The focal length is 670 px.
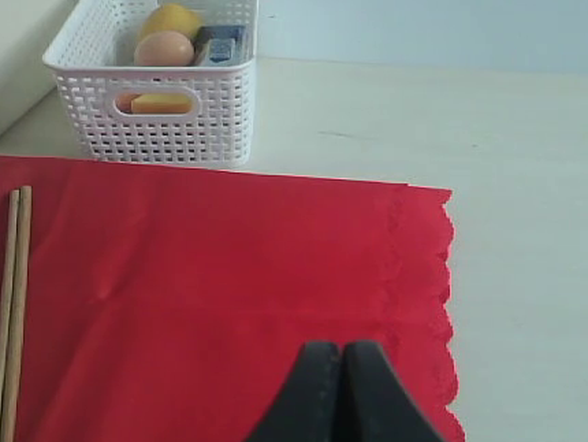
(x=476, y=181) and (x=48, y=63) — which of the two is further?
(x=476, y=181)

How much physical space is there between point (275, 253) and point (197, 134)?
12.7 cm

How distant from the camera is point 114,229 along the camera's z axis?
46.2 centimetres

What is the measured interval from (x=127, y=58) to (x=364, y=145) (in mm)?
254

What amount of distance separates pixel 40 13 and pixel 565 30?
46.9 centimetres

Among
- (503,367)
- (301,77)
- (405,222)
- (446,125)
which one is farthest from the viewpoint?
(301,77)

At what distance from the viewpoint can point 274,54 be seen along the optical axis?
0.689 m

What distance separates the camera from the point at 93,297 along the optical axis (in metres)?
0.417

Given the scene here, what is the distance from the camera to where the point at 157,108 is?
49.9cm

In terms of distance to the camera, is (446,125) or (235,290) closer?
(235,290)

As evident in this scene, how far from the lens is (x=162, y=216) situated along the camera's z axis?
0.468m

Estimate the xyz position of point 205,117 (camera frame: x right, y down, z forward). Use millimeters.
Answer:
(-65, -77, 500)

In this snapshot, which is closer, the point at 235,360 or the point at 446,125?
the point at 235,360

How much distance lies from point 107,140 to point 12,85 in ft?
0.329

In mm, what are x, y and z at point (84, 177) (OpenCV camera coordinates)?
(-151, -32, 497)

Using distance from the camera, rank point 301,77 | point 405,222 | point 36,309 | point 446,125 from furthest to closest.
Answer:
point 301,77 > point 446,125 > point 405,222 > point 36,309

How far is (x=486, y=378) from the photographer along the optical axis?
1.213ft

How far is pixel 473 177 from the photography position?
518 mm

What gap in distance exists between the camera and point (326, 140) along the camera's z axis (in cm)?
56.3

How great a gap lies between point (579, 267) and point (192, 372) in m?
0.256

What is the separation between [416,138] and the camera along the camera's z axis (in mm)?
563

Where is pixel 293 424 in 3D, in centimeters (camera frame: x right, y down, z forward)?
(0.0, 2.6, 8.8)

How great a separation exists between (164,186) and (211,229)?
0.056 meters
